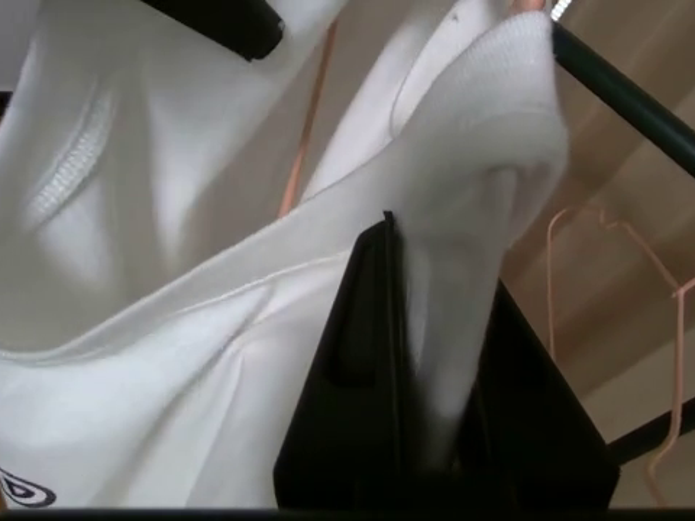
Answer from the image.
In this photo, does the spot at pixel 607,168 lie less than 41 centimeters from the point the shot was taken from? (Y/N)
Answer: N.
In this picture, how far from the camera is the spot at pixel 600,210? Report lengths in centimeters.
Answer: Estimated at 58.0 centimeters.
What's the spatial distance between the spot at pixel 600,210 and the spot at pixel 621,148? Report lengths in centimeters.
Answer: Approximately 8.2 centimeters.
